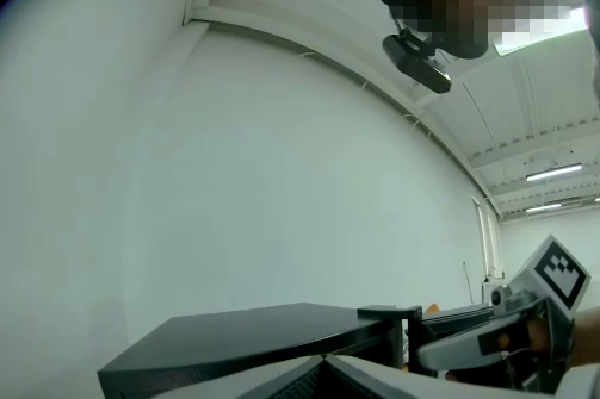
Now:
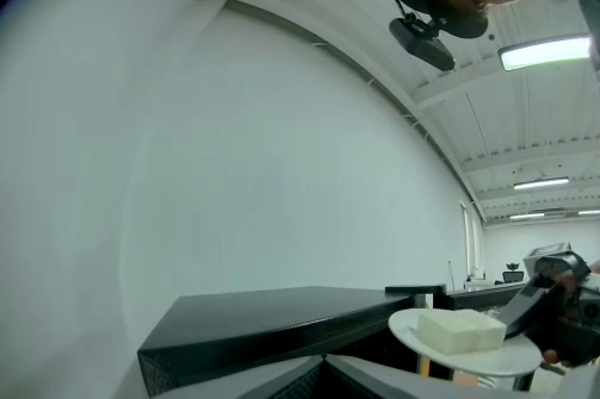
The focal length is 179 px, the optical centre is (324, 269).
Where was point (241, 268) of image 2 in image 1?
[235, 287]
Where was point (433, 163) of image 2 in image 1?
[439, 162]
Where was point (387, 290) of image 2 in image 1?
[359, 312]
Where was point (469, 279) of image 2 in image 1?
[487, 279]
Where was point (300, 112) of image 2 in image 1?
[289, 126]
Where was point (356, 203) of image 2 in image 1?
[354, 212]
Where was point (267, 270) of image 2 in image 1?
[262, 288]
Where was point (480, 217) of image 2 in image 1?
[495, 213]
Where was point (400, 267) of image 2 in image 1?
[407, 274]
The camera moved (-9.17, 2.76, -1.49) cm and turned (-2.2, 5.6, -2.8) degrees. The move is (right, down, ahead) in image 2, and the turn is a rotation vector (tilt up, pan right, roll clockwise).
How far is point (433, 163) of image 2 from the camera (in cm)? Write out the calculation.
In image 1: (439, 162)
Lens distortion: too large to triangulate
Depth by eye ≈ 200.3 cm
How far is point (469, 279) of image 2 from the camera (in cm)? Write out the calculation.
In image 1: (487, 279)
Lens distortion: too large to triangulate
Depth by eye ≈ 272.2 cm
